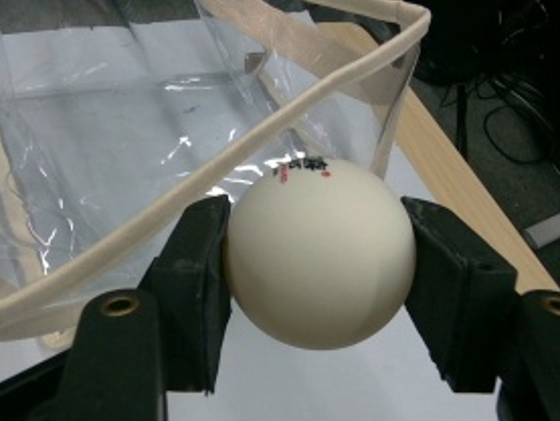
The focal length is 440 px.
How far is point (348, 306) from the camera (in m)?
0.079
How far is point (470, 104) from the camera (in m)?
1.607
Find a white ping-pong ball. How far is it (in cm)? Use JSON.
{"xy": [318, 241], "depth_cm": 8.0}
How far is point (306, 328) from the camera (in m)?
0.081
